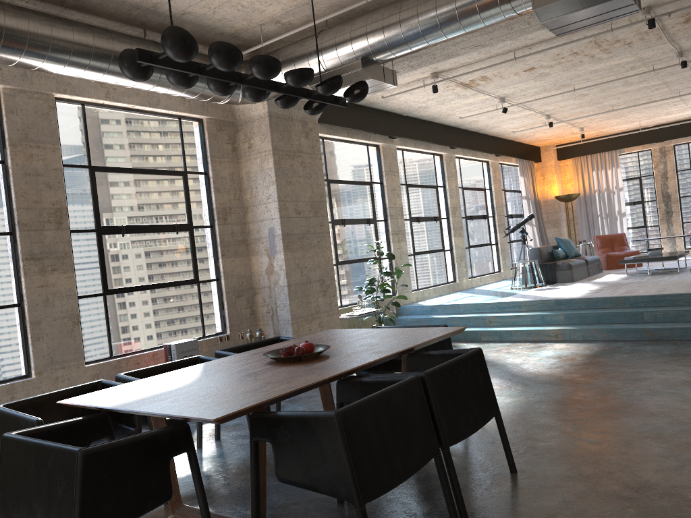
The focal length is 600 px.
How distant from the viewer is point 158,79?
5.69 metres

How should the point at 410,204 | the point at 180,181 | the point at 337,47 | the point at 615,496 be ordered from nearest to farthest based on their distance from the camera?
the point at 615,496 → the point at 337,47 → the point at 180,181 → the point at 410,204

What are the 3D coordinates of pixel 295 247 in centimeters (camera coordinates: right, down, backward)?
(-60, -14, -716)

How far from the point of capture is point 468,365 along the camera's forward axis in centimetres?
340

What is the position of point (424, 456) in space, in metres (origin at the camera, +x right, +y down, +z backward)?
(0.38, 0.94, -2.85)

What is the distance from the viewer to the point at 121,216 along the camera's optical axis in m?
6.07

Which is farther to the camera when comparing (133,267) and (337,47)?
(133,267)

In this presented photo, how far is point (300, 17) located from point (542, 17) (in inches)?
95.6

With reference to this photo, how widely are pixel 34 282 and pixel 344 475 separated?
3969mm

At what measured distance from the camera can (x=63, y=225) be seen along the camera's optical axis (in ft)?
18.1

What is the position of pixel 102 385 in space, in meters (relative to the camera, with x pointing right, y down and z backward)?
(-1.60, 0.83, -3.93)

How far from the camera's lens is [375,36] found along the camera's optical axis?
17.9 feet

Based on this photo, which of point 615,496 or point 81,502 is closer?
point 81,502

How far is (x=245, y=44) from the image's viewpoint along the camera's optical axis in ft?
21.5

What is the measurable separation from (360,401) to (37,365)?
380cm

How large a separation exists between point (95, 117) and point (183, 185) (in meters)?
1.18

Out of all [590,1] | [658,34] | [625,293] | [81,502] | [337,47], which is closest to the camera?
[81,502]

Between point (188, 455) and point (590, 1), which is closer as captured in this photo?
point (188, 455)

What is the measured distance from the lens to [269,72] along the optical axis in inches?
139

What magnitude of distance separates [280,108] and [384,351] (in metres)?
4.26

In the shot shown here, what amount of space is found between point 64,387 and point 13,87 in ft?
8.80

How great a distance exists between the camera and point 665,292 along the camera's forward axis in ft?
25.0

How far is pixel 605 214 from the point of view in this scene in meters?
15.1
